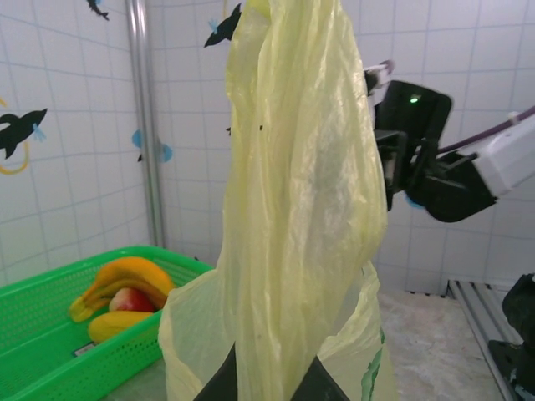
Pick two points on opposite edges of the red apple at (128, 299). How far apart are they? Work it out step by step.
Real size ≈ 6.0 cm
Endpoints: (112, 299), (149, 300)
Size in the image = √((149 − 112)² + (300 − 299)²) = 37 px
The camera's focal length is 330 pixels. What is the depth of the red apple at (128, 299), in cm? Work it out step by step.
Distance from the camera = focal length × real size ÷ size in the image = 330 × 6.0 ÷ 37 = 53.5 cm
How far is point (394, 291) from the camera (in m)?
0.67
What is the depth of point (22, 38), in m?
0.54
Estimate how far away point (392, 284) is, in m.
0.76
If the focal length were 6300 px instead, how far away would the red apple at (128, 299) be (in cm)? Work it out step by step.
Distance from the camera = focal length × real size ÷ size in the image = 6300 × 6.0 ÷ 37 = 1021.6 cm
